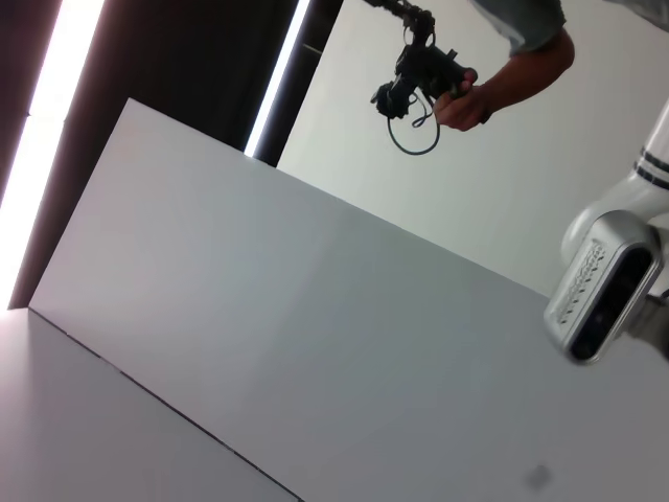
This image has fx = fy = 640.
which one is more distant the spot at pixel (180, 106) or the spot at pixel (659, 473)
=> The spot at pixel (180, 106).
Let me know the depth of the spot at pixel (101, 111). No need to be exact.
=> Approx. 284 centimetres.
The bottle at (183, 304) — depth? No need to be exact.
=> Not found.
Quick one: how much further out is the spot at pixel (33, 137) than the wall panel at (315, 315)? No need to be exact.
=> Approx. 138 centimetres.
